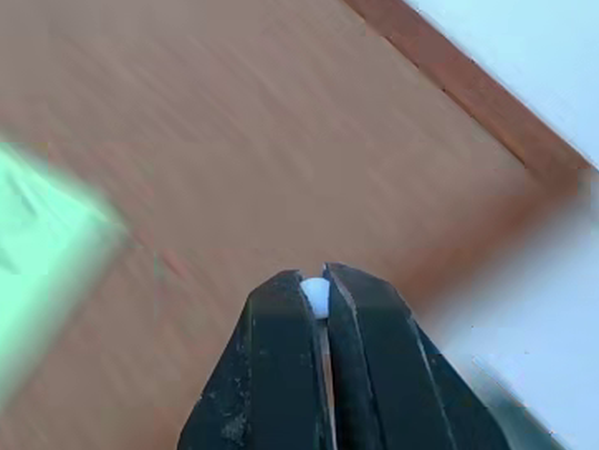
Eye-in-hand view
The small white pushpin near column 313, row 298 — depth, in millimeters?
Somewhere near 90 mm.
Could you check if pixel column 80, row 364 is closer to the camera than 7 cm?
No
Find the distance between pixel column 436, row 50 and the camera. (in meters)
Pixel column 436, row 50 sits about 0.239 m away.
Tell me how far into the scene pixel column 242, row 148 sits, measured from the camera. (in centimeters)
It's 20.4 cm away.
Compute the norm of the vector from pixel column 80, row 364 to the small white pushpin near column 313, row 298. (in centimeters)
Best guess: 9.6 cm.
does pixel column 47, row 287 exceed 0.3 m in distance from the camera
No
